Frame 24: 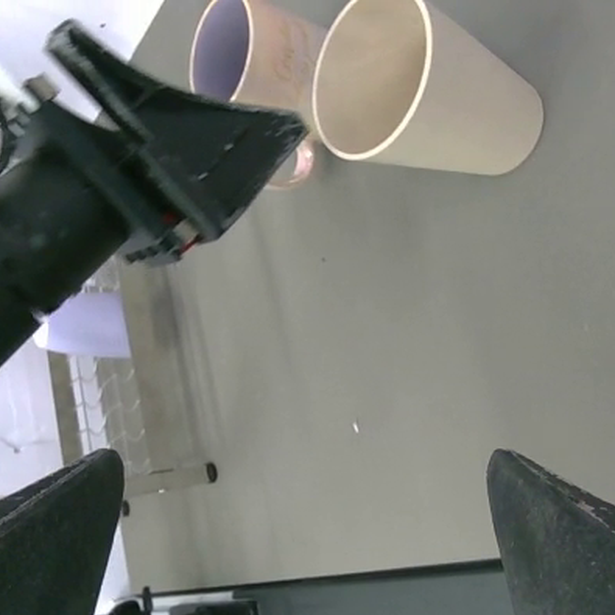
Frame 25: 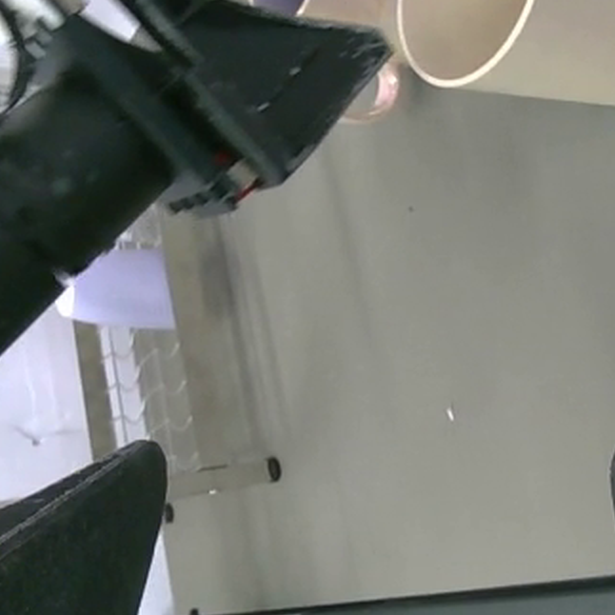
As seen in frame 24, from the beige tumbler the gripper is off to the left.
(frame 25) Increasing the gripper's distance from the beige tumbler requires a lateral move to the left.
